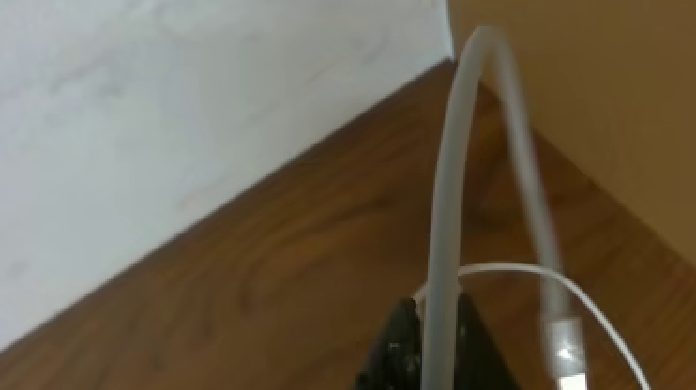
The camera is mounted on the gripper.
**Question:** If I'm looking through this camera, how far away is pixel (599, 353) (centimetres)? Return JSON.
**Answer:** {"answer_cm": 27.6}

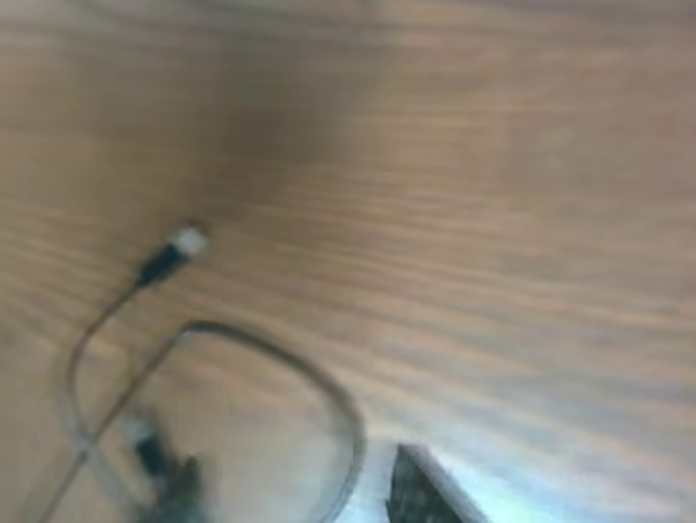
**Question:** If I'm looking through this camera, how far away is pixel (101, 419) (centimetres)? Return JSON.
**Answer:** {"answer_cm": 38.9}

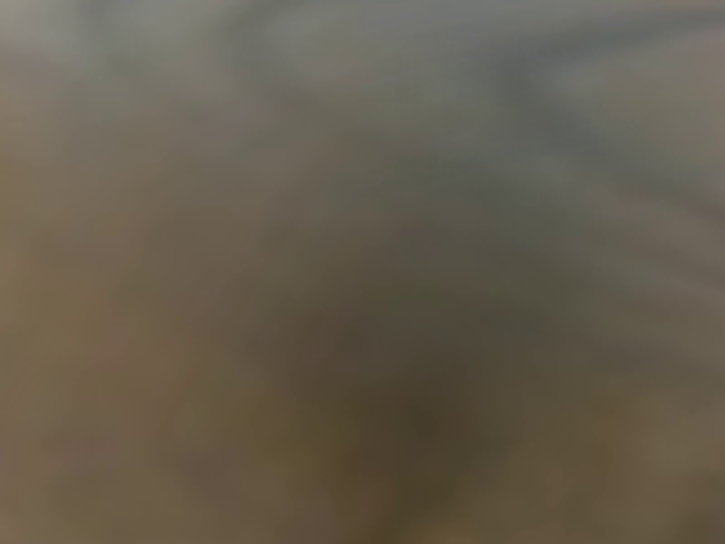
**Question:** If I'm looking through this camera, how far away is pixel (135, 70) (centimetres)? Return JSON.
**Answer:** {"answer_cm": 44.1}

